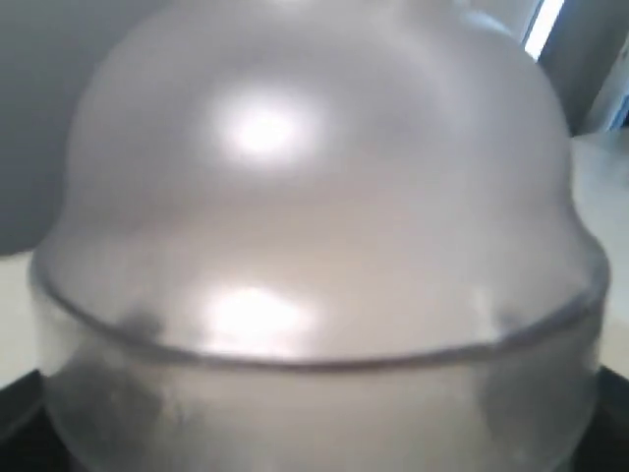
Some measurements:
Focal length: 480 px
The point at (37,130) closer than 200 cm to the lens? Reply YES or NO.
YES.
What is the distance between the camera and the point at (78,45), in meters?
~0.758 m.
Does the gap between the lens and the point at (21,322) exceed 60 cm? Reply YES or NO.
NO.
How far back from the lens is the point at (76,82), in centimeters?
~77.3 cm.
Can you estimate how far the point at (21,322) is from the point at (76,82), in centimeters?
~45.2 cm.
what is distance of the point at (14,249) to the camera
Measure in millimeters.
~820 mm.
